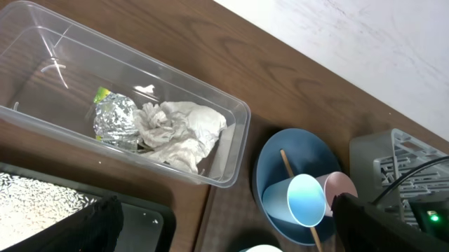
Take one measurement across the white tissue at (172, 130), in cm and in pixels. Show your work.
Real size ~ 13.3 cm
Edges: (134, 116), (213, 145)
Size in pixels = sqrt((213 - 134)**2 + (145 - 116)**2) = 84 px
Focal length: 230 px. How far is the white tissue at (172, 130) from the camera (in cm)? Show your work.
Depth = focal length * real size / size in pixels = 230 * 13.3 / 84 = 36.4 cm
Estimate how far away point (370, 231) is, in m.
0.07
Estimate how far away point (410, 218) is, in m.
0.45
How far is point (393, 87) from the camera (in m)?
0.62
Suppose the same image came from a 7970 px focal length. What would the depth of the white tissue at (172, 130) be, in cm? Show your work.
Depth = focal length * real size / size in pixels = 7970 * 13.3 / 84 = 1261.9 cm
